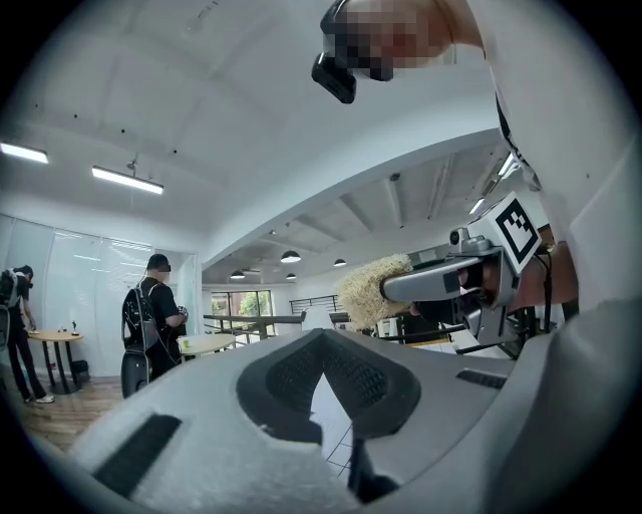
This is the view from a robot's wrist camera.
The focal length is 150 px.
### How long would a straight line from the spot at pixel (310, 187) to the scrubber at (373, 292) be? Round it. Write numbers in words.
One hundred fifty-nine centimetres

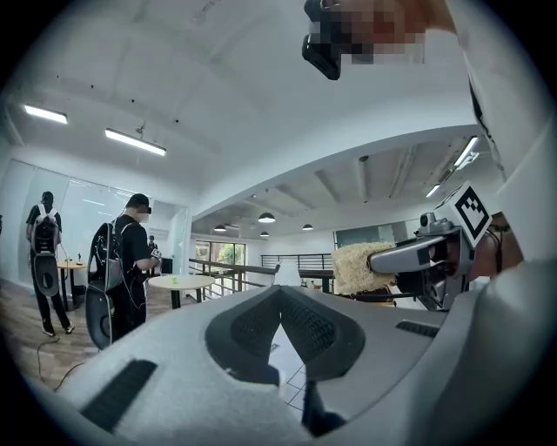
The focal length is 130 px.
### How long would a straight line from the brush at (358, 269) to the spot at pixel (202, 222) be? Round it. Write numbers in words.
Six hundred sixty-four centimetres

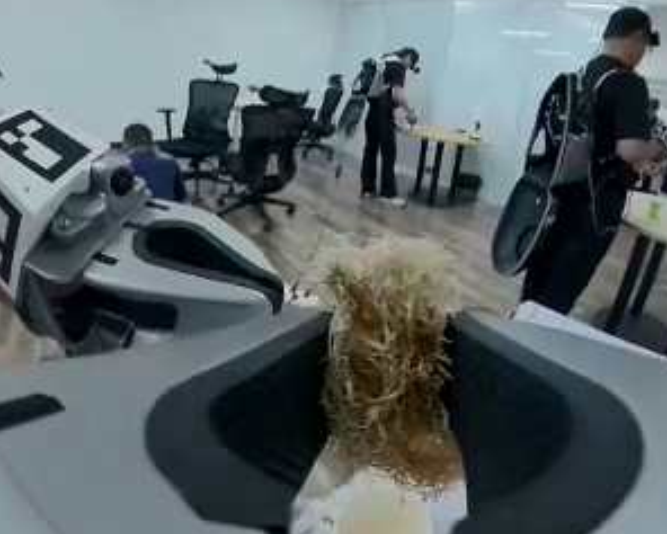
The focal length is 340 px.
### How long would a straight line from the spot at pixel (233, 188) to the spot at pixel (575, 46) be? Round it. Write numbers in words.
Three hundred sixty-eight centimetres

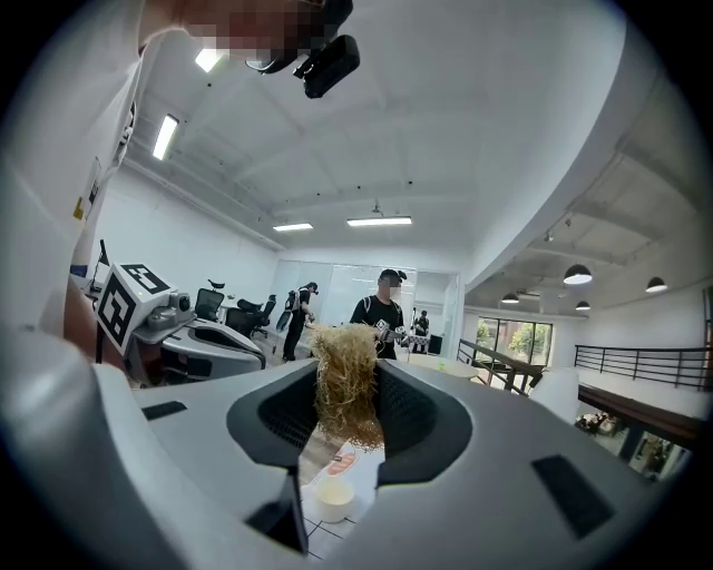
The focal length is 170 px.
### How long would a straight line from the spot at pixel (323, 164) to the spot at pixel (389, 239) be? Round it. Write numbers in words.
Two hundred twenty-eight centimetres

